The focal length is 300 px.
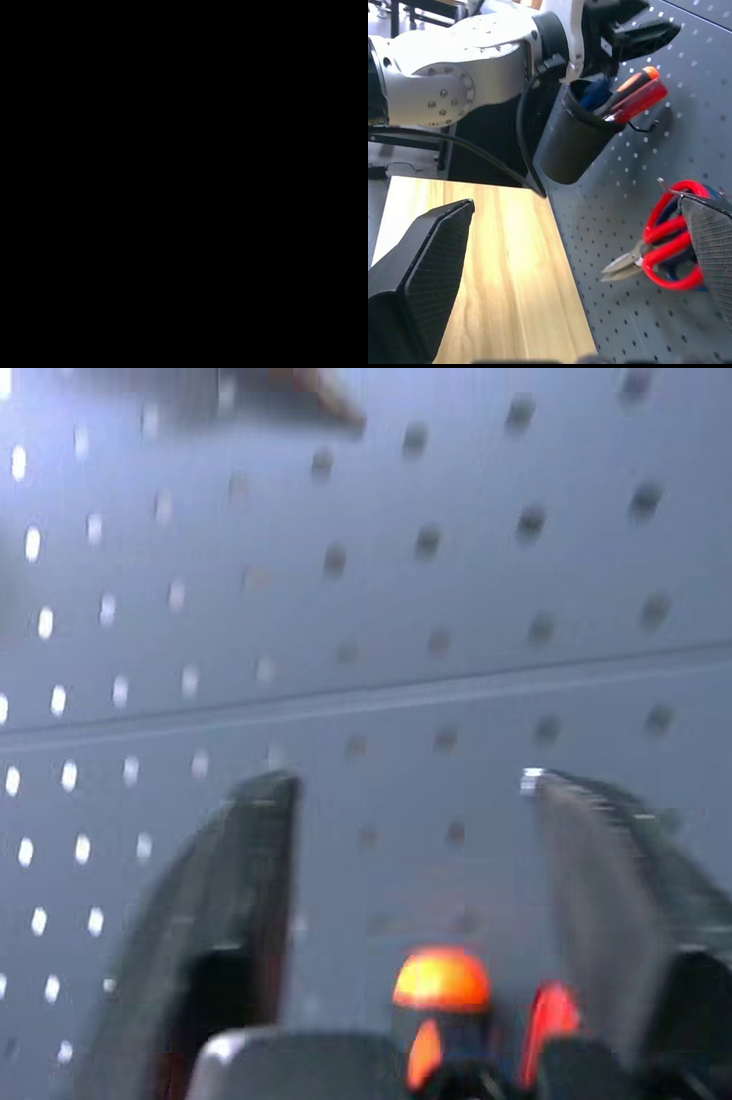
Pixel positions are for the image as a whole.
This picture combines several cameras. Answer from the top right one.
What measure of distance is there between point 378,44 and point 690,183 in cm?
24.7

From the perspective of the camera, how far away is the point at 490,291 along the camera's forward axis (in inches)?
16.03

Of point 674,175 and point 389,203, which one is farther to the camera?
point 389,203

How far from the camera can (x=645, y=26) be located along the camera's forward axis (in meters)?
0.253

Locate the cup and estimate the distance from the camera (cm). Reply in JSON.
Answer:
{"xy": [575, 136], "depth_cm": 32.8}

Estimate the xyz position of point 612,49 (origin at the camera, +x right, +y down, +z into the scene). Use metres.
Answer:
(0.053, -0.114, 0.254)

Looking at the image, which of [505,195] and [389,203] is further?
[505,195]

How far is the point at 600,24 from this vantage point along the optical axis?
0.239 metres

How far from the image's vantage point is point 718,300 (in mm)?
84

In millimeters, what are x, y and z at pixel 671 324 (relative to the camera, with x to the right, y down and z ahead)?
(117, 138, 284)

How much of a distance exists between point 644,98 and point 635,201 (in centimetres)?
11.8

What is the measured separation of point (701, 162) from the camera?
26.9 cm

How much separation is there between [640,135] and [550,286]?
25.4 centimetres

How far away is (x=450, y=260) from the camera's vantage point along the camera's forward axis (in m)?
0.083

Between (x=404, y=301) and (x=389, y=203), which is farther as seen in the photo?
(x=389, y=203)

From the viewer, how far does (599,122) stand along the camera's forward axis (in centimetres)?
30.4

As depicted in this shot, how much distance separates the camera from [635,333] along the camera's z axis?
1.083 feet
